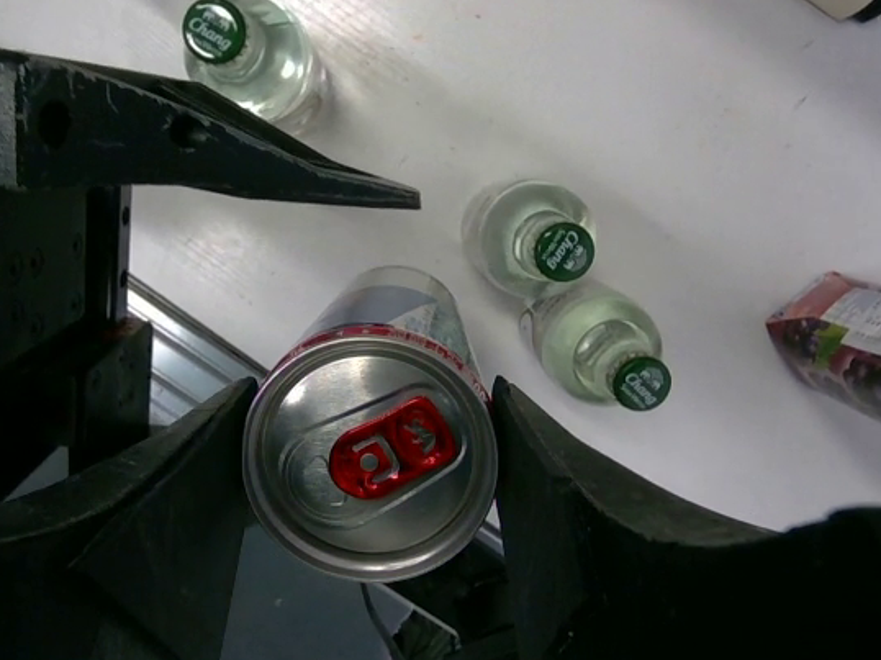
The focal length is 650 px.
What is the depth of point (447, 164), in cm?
44.3
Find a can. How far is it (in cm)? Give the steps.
Position in the image: (370, 465)
Opposite edges: (290, 352), (483, 520)
Size in the image = √((483 − 290)² + (520 − 352)²) = 256 px
True size ≈ 5.0 cm
Depth = focal length × true size / size in the image = 650 × 5.0 / 256 = 12.7 cm
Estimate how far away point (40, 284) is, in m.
0.142
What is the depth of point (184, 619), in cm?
9.7
